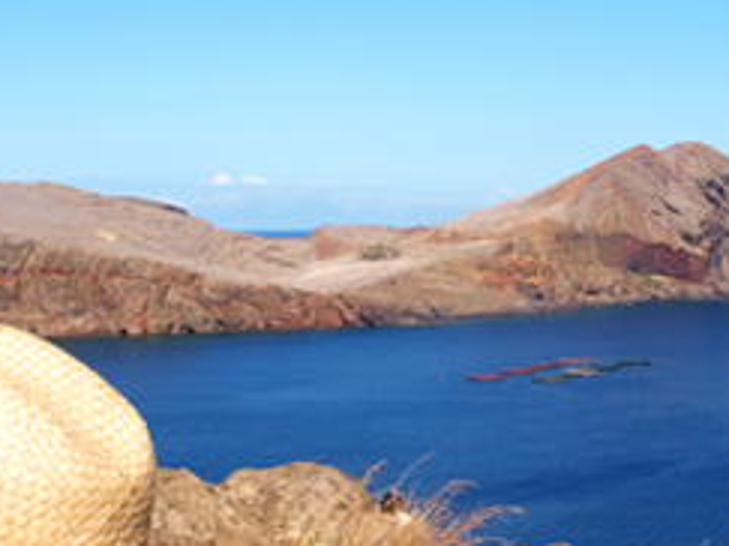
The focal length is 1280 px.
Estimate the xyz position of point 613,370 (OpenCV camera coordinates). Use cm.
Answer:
(1169, 457, 5938)

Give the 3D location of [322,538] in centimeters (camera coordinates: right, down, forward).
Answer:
(-25, 164, 798)

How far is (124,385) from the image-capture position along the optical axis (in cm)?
5623

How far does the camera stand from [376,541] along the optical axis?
8.06 meters

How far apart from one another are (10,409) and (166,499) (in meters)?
6.42

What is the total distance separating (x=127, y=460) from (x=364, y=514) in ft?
23.6

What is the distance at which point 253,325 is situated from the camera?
80.6m

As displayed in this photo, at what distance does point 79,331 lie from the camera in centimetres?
7806

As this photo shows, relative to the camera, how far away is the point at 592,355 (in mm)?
66920

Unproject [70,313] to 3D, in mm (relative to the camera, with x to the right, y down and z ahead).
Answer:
(-16609, 2510, 78557)

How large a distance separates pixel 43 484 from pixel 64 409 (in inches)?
4.0

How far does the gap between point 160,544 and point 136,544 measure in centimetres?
607

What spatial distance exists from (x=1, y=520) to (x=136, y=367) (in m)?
64.0

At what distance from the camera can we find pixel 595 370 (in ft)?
192

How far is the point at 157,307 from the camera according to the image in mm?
79508

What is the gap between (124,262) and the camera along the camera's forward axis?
267 ft

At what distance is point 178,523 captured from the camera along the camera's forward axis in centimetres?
733
